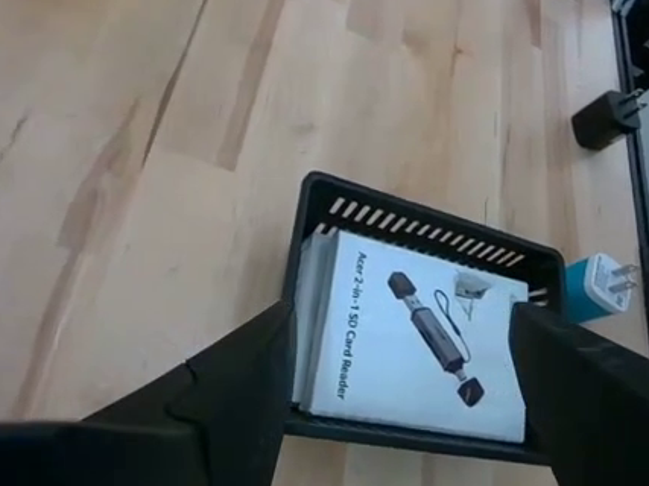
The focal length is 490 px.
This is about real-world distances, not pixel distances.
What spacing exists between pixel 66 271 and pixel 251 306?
0.268ft

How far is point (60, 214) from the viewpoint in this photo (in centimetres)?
22.7

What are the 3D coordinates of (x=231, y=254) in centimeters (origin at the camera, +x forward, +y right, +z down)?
(25.0, -4.6, 0.6)

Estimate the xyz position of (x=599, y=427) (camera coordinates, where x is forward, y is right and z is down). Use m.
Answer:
(0.071, 0.041, 0.028)

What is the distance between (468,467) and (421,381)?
7.6 cm

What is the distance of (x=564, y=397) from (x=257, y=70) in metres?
0.261

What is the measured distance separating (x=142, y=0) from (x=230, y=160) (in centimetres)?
10.5

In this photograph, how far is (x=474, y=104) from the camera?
1.171 feet

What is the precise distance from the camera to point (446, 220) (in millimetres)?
241

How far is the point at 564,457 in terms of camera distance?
82mm

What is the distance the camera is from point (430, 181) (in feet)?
1.038

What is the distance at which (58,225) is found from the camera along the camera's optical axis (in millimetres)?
225

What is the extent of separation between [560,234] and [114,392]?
299mm

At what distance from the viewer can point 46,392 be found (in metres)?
0.202

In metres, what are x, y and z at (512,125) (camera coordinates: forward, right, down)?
(0.365, 0.144, -0.090)

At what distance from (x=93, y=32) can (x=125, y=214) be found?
0.103 metres

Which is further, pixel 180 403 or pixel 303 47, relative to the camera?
pixel 303 47

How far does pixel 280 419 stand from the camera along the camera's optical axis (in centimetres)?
9.2

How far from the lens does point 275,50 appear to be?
0.304m

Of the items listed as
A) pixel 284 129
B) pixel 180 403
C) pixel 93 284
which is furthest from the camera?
pixel 284 129

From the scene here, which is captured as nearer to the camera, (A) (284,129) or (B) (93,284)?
(B) (93,284)

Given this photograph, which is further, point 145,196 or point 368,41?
point 368,41

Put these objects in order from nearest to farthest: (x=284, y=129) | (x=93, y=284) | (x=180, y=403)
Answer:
(x=180, y=403), (x=93, y=284), (x=284, y=129)
